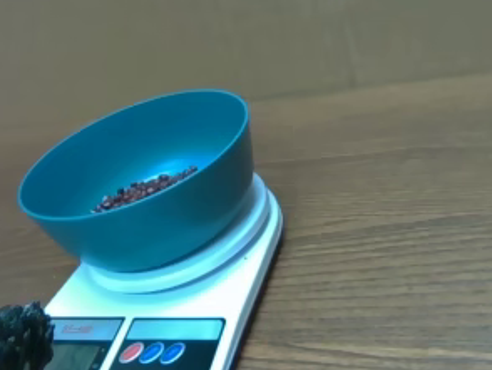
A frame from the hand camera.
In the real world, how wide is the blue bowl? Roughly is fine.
approx. 5 inches
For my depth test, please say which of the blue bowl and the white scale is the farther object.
the blue bowl
